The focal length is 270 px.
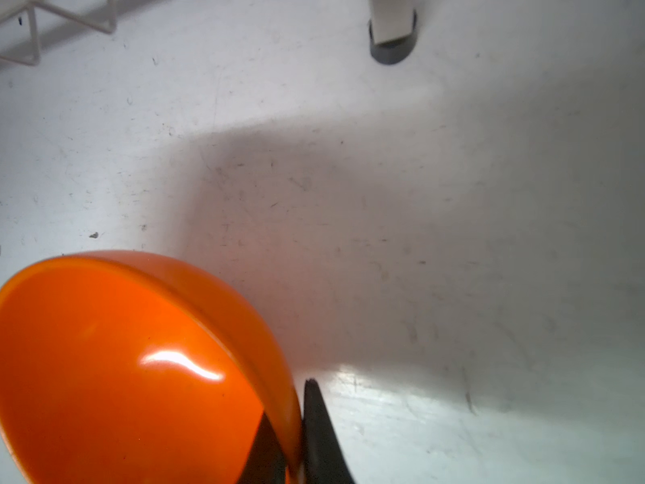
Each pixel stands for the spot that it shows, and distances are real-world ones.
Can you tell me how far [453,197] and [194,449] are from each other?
0.14 m

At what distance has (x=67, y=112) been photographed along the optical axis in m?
0.14

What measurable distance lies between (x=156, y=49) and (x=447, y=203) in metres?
0.15

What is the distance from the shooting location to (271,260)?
122 millimetres

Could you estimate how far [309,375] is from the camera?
0.410 feet

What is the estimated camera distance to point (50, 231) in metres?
0.15

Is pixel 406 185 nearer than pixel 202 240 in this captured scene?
Yes

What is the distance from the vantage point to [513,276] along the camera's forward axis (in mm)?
103

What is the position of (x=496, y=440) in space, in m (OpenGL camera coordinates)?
(0.064, -0.070, -0.110)

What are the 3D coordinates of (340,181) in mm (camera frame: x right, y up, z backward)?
(7, 23, -111)

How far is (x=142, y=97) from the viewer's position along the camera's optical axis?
0.421ft

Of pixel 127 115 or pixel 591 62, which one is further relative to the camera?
pixel 127 115

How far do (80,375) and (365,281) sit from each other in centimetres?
12.2

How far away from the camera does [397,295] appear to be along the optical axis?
0.368ft

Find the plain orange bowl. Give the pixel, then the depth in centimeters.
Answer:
(119, 368), 11.0 centimeters

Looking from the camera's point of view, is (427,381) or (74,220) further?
(74,220)

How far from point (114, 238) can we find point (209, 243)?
6.3cm

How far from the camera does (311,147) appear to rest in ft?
0.37
